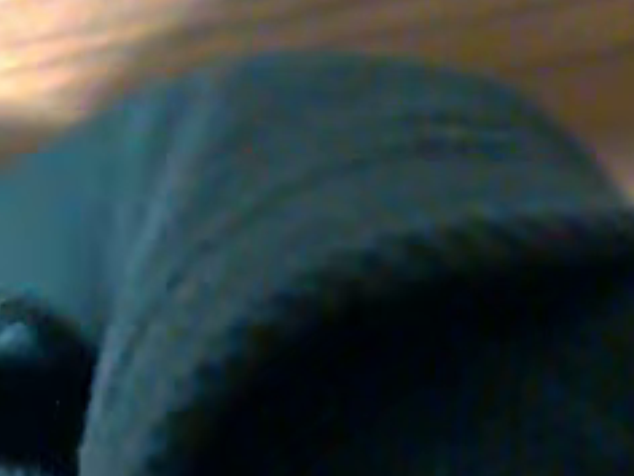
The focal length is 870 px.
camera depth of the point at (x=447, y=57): 14 cm
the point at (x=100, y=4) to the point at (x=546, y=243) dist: 13 cm
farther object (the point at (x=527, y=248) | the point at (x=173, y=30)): The point at (x=173, y=30)
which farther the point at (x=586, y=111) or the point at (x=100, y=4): The point at (x=100, y=4)
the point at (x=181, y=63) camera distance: 17 cm
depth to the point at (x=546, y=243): 7 cm
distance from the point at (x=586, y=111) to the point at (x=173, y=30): 8 cm
